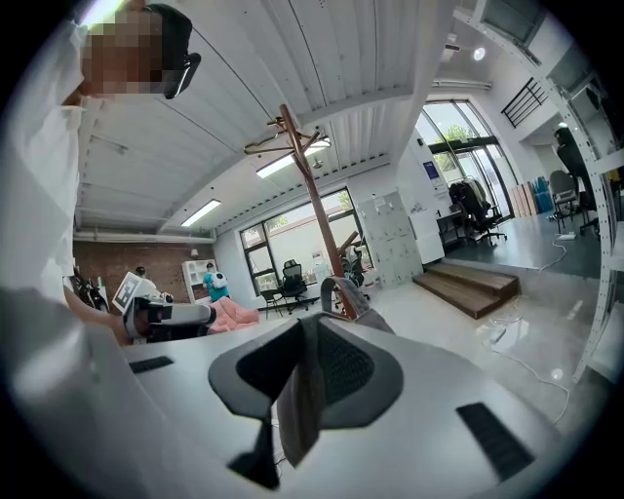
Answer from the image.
line length the spot at (321, 249) to the coat stand @ (317, 202) (meters): 3.01
est. distance the spot at (268, 141) to the spot at (227, 250) (meters): 3.84
the coat stand @ (317, 202) camera range (meters): 0.49
depth at the spot at (226, 312) (meters): 1.98
depth separation the spot at (308, 115) to the spot at (321, 249) (meters): 1.86
the spot at (226, 312)–the spot at (253, 200) distance (meters): 2.89
measured depth of the spot at (405, 236) (meters): 2.70
